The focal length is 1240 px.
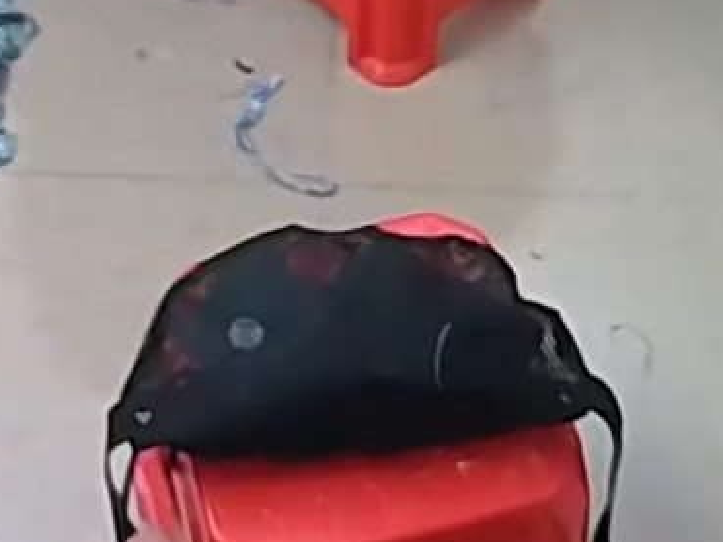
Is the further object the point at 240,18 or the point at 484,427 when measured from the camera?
the point at 240,18

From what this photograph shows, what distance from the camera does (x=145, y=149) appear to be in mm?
1342

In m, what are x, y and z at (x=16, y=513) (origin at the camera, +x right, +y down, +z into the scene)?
(-0.302, 0.212, 1.089)

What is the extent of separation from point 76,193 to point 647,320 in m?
0.591

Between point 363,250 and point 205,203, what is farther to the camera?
point 205,203

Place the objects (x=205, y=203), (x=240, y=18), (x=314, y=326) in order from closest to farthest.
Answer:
(x=314, y=326), (x=205, y=203), (x=240, y=18)

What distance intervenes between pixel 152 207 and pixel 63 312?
14.5cm

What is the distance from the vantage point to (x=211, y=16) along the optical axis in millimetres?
1487

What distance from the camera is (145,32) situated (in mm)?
1480

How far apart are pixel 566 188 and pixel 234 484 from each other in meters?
0.633

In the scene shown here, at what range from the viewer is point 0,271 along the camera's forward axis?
122.1 cm

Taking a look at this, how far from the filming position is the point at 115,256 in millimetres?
1233

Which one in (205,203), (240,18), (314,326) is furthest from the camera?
(240,18)

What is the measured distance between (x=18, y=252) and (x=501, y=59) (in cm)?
55.5

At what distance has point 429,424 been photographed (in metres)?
0.760

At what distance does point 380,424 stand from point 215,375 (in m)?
0.105

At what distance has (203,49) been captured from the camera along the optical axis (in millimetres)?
1463

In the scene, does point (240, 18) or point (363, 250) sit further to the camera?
point (240, 18)

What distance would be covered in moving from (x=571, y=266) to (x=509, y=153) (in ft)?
0.771

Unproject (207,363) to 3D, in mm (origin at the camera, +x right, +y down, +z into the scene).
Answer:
(-94, 56, 757)

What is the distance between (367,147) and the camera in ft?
4.718

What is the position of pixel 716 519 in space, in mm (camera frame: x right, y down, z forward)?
(319, 223, 1107)

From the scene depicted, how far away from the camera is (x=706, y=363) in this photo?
117.1 cm
